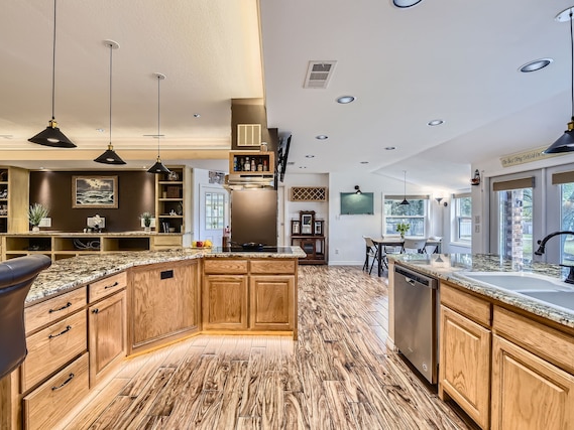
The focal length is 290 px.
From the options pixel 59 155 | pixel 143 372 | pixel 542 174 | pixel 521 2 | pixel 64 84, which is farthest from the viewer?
pixel 59 155

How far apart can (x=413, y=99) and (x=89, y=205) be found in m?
6.47

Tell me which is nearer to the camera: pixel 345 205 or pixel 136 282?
pixel 136 282

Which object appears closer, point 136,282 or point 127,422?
point 127,422

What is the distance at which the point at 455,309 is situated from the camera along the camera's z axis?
6.48 ft

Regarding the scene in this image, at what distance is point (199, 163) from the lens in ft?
19.2

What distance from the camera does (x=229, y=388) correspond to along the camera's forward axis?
221cm

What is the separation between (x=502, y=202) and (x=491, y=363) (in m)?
4.24

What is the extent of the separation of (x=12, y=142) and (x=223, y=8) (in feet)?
18.4

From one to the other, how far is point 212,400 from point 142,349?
1011 millimetres

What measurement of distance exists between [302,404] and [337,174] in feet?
21.4

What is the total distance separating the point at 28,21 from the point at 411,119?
3661mm

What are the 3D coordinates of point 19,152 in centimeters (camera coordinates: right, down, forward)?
(-490, -115, 516)

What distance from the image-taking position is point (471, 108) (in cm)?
315

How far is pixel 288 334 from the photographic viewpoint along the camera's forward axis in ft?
10.4

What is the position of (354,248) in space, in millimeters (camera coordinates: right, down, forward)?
(1813, 900, 8057)

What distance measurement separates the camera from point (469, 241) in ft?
23.8

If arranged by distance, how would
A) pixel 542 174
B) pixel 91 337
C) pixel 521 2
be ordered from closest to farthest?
1. pixel 521 2
2. pixel 91 337
3. pixel 542 174

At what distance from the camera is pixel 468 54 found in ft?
6.88

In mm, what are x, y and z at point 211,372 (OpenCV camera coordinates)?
(-637, 1317, 2435)

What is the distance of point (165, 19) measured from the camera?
210 cm

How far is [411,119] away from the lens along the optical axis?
352cm

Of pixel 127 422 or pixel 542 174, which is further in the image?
pixel 542 174
